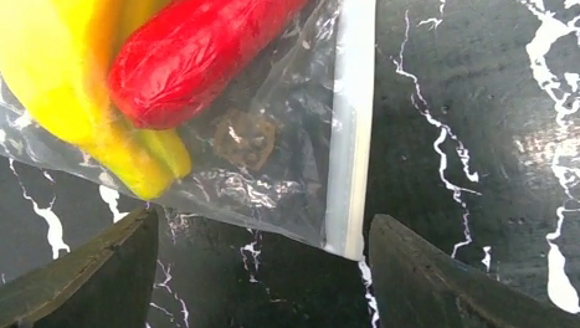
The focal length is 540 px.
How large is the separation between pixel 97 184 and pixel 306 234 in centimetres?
8.9

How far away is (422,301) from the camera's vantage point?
4.00 inches

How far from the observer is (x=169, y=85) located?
0.500 feet

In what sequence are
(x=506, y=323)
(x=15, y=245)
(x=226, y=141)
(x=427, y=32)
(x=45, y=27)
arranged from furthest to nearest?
(x=15, y=245) > (x=226, y=141) > (x=427, y=32) > (x=45, y=27) > (x=506, y=323)

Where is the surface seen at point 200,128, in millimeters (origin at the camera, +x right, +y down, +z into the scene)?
(-34, -13, 202)

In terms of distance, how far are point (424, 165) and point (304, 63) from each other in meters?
0.055

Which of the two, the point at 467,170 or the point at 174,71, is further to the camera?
the point at 467,170

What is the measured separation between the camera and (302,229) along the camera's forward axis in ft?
0.671

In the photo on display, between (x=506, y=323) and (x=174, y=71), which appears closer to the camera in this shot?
(x=506, y=323)

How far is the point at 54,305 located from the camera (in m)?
0.083

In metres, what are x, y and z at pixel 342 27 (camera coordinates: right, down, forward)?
(0.017, -0.044, 0.173)

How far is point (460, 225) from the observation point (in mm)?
193

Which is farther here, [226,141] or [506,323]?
[226,141]

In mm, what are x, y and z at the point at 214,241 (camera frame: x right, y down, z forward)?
(-30, 31, 214)

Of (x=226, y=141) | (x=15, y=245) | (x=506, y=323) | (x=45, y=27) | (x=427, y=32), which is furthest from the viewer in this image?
(x=15, y=245)

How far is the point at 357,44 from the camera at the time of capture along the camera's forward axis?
175mm

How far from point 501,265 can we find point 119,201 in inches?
5.86

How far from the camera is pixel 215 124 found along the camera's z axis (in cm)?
20.2

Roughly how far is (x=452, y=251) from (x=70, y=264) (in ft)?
0.453

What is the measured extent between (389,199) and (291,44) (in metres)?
0.066

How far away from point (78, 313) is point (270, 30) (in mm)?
103

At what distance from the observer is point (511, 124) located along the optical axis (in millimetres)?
183

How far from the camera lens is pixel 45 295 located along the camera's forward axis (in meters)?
0.087
